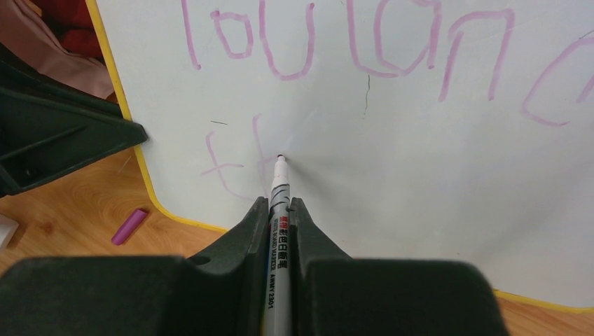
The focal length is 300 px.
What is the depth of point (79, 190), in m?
0.327
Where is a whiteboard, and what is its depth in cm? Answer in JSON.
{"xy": [417, 98], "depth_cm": 15.3}
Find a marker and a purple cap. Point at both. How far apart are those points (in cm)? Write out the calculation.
Marker: at (283, 323), depth ≈ 7.8 cm
Purple cap: at (136, 217), depth ≈ 29.8 cm
Difference in the image plane ≈ 15.5 cm
Depth difference = 29.8 - 7.8 = 22.0 cm
Distance = √(difference in the image plane² + depth difference²) = √(15.5² + 22.0²) = 26.9 cm
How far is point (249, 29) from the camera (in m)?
0.155
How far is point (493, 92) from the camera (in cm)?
14.0
